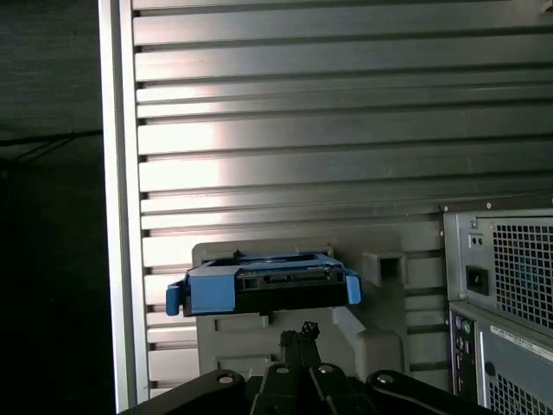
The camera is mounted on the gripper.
**Camera distance of pixel (219, 107)? Report lengths in inches. Answer in JSON.**
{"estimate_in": 14.3}

**Camera distance of pixel (64, 229)? Report lengths in inches. Answer in JSON.**
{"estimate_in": 44.9}

**Camera distance of pixel (531, 402)? Report lengths in inches. Answer in JSON.**
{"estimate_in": 9.5}

**Camera distance of pixel (294, 176)? Report lengths in inches. Answer in JSON.**
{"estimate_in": 14.3}

**Camera distance of pixel (79, 201)? Report lengths in inches. Answer in JSON.**
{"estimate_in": 44.9}

**Camera distance of pixel (490, 104)? Report lengths in inches. Answer in JSON.**
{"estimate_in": 14.5}

